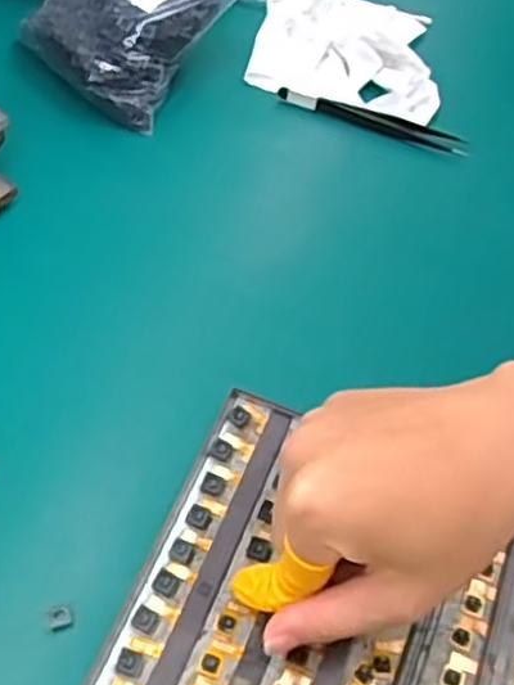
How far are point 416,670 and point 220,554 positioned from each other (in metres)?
0.088

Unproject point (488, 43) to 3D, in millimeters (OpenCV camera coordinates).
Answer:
(249, -320, 851)

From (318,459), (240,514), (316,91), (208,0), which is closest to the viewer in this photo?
(318,459)

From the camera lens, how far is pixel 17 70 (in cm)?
52.6

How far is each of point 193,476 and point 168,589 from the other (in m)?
0.051

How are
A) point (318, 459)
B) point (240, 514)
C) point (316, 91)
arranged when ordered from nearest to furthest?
point (318, 459) < point (240, 514) < point (316, 91)

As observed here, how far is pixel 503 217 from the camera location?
1.036m

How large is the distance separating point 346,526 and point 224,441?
0.112 meters

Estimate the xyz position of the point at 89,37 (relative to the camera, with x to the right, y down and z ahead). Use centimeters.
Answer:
(-10.3, -18.8, 48.3)

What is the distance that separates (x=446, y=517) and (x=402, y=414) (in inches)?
1.53

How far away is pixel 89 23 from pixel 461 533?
36.7 centimetres

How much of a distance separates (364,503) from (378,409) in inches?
1.65

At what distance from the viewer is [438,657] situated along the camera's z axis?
33.9 cm

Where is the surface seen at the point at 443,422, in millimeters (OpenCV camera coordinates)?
(67, 28, 300)

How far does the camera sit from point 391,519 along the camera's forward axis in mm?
286

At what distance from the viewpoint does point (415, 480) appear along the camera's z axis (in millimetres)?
289

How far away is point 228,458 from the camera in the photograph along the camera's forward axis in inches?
15.02

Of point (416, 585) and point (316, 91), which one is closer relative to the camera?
point (416, 585)

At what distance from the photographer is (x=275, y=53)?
556mm

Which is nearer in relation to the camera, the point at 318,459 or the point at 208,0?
the point at 318,459

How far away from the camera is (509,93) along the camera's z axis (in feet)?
3.002

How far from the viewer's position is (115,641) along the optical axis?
13.22 inches
